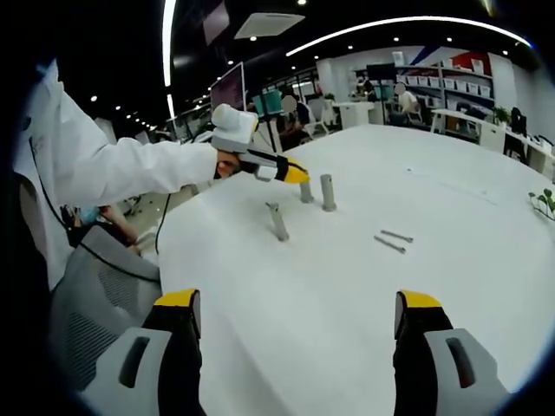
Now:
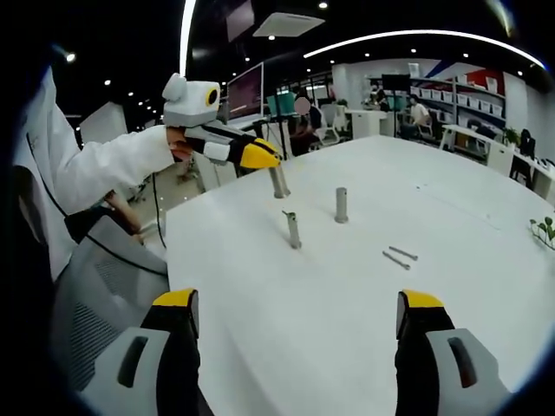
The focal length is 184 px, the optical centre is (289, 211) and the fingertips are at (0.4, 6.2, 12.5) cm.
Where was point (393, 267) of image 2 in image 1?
[387, 252]
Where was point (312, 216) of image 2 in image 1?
[299, 207]
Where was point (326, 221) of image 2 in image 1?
[314, 211]
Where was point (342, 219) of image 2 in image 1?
[330, 207]
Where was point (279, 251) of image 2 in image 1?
[268, 245]
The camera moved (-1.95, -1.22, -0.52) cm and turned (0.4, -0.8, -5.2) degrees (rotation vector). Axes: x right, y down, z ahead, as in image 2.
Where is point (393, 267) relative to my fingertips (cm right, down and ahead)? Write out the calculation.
In image 1: (387, 252)
Lens distortion: too large to triangulate
Depth ≈ 22.7 cm
Right of the camera ≈ 15.1 cm
Down from the camera ≈ 8.1 cm
Offset = (right, down, depth) − fingertips = (15.1, 8.1, 22.7) − (0.4, 6.2, 12.5) = (14.7, 1.9, 10.2) cm
Between the fingers? no
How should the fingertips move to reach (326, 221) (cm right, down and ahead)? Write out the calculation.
In image 1: (314, 211)
Lens distortion: small
Corrected for the turn = (314, 211) rotated by (-0.4, 0.8, 5.2) degrees = (316, 215)
Parallax in x = 316 − 326 = -10 px
Pixels from centre = 316 − 289 = 27 px
Depth = (focal length × move right − pixels from centre × move ahead) ÷ parallax = (184 × (-1.95) − 27 × (-0.52)) ÷ (-10) = (-358.8 − (-14.04)) ÷ (-10) = -344.76 ÷ (-10) = 34.5 cm
Right of the camera = (x − centre x) × depth ÷ focal length = (326 − 289) × 34.5 ÷ 184 = 6.9 cm
Down from the camera = (y − centre y) × depth ÷ focal length = (221 − 211) × 34.5 ÷ 184 = 1.9 cm
Offset = (right, down, depth) − fingertips = (6.9, 1.9, 34.5) − (0.4, 6.2, 12.5) = (6.5, -4.3, 22.0) cm
Between the fingers? no
